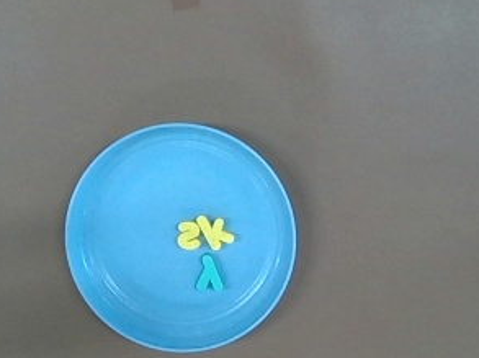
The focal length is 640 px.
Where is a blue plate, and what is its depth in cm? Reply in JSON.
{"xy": [180, 278], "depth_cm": 56.0}
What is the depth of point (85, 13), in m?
0.553
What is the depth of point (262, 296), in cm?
54.6
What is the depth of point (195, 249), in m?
0.556
